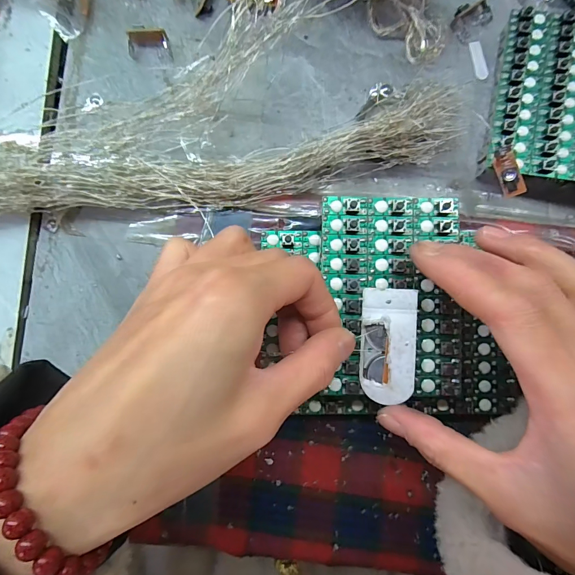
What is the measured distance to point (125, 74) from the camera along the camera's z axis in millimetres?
203

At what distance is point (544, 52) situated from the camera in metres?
0.19

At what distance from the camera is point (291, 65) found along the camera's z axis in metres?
0.20

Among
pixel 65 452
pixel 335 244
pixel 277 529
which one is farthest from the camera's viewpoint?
pixel 277 529

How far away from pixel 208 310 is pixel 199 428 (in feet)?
0.11

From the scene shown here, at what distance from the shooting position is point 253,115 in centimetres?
20.4

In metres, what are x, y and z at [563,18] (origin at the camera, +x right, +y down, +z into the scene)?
(0.150, -0.146, 0.189)

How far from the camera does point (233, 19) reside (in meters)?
0.20

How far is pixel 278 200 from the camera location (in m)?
0.19

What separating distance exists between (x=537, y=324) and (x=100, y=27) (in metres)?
0.27

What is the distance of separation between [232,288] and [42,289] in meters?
0.15

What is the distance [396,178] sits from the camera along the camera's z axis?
20.2cm

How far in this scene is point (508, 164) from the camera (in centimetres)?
17.8

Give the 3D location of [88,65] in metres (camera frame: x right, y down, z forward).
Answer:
(-0.116, -0.129, 0.202)

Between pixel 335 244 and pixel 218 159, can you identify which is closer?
pixel 335 244

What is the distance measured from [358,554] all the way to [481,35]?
0.30m

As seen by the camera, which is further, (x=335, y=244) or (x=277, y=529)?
(x=277, y=529)

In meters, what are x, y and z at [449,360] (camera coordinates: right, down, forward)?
(0.077, 0.035, 0.164)

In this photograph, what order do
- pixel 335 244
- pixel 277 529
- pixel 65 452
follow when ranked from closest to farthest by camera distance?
pixel 65 452 < pixel 335 244 < pixel 277 529

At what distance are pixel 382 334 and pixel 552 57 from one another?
0.595 ft

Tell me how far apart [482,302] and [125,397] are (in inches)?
4.76

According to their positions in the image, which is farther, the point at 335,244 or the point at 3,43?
the point at 3,43

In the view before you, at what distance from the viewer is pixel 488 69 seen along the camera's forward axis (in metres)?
0.20
